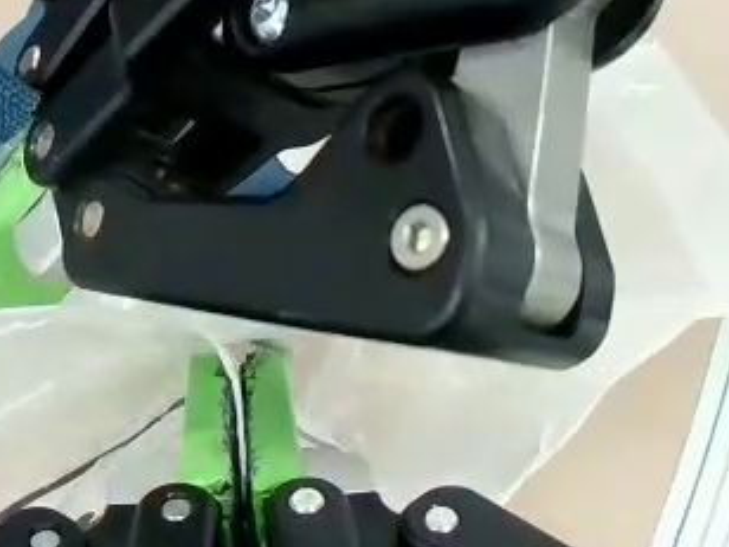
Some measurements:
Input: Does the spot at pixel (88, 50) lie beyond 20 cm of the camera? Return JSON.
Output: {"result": false}
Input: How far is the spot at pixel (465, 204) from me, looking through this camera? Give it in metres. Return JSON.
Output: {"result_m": 0.068}
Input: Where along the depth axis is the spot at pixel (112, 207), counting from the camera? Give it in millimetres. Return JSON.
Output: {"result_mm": 96}
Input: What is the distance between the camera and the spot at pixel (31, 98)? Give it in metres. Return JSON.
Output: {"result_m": 0.109}
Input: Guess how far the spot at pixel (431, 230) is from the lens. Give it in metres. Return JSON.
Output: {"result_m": 0.069}
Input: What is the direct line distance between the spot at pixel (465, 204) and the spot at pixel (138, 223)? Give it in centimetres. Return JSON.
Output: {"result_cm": 4.1}
